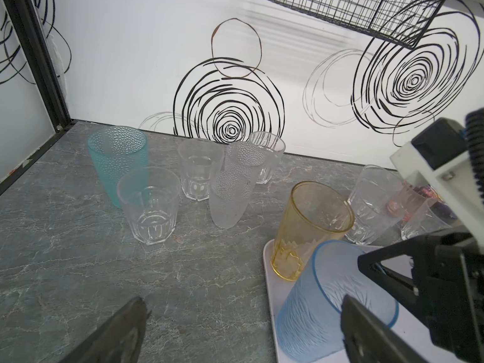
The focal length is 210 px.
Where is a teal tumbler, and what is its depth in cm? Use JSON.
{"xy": [117, 144], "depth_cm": 33.9}
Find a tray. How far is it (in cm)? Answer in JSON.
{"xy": [414, 338], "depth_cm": 31.8}
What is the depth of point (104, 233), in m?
0.334
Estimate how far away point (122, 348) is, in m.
0.077
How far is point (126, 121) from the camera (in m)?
0.579
